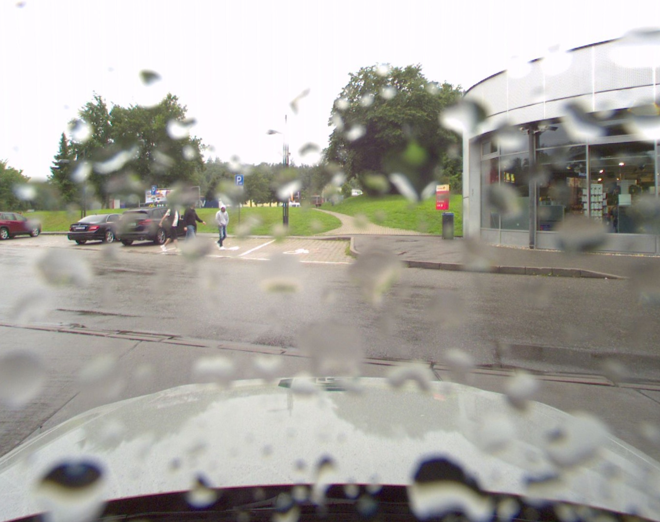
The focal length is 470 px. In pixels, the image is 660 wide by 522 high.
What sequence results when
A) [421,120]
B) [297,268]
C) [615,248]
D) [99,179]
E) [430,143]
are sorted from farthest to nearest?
[99,179] > [430,143] > [421,120] > [615,248] > [297,268]

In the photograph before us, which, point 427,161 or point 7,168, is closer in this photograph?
point 427,161

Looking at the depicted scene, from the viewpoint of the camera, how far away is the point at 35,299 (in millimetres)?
7908

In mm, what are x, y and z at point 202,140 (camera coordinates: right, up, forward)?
(-15145, 14004, 53253)

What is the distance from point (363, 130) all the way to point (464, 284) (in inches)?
1309

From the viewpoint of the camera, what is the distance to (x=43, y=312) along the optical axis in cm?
684

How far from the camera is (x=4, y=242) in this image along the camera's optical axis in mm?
24689

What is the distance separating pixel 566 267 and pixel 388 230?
1217 cm

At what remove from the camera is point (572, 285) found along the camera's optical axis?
878 cm

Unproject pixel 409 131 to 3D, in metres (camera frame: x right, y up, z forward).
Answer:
(6.98, 11.36, 40.94)

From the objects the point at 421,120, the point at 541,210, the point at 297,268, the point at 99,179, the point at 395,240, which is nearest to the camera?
the point at 297,268

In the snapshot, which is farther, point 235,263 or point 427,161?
point 427,161

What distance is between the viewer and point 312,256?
14.3 metres

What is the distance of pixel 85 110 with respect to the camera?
52.9 metres

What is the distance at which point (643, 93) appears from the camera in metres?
11.4

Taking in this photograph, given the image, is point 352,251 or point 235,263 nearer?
point 235,263

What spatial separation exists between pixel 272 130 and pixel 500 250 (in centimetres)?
1257

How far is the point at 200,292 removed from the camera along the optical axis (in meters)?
8.36

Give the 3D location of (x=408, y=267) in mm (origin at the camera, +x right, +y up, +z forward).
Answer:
(1797, -117, 11113)

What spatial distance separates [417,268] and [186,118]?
48468mm

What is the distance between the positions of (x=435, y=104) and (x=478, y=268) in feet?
112

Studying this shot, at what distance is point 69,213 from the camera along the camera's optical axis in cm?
4135

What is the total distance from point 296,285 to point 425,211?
2172 cm
